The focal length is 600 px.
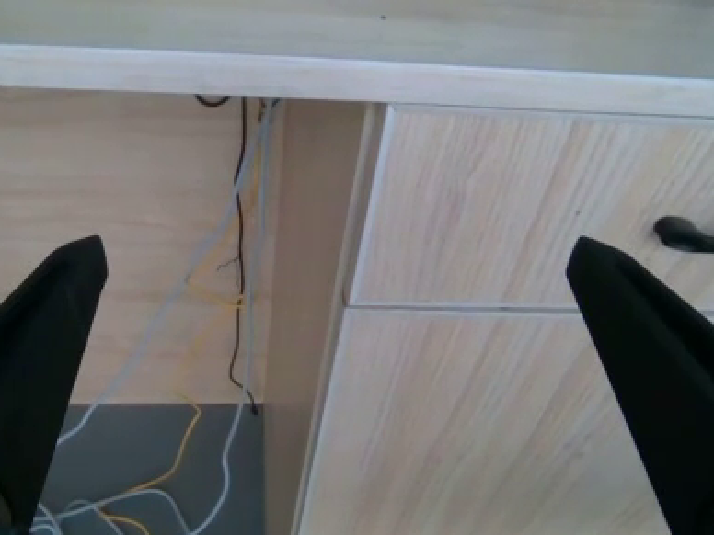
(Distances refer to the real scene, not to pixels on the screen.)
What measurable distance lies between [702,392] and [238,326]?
0.971 metres

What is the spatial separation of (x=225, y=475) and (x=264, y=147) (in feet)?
2.051

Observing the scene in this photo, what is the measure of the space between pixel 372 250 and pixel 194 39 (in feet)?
0.412

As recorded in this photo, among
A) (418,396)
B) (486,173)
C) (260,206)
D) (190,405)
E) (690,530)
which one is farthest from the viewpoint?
(190,405)

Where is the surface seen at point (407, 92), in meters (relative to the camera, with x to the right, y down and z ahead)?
(0.019, -0.069, 0.244)

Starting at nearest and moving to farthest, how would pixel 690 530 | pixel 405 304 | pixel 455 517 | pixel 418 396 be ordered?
pixel 690 530, pixel 405 304, pixel 418 396, pixel 455 517

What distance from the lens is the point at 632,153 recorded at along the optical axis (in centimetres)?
27.9

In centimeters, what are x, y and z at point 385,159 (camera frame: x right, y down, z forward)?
(1.2, -4.6, 26.4)

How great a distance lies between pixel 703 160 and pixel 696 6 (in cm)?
10.5

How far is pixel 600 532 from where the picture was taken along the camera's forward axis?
59.5 cm

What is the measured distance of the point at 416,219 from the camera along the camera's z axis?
28.9 cm

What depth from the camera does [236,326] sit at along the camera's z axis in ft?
3.380

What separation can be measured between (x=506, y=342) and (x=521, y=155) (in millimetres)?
131

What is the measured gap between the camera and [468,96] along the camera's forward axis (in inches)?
9.84

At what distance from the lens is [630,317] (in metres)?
0.114

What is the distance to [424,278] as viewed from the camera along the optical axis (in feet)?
1.044

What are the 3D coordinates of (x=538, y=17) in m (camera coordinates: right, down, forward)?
(0.085, -0.119, 0.301)

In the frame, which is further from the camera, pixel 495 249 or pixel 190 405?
pixel 190 405

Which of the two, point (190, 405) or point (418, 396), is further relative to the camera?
point (190, 405)

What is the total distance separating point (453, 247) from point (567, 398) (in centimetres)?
17.1

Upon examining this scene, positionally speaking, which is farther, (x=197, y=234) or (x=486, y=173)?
(x=197, y=234)

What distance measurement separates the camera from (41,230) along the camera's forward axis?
2.818 ft

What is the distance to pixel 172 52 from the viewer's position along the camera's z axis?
0.223 m
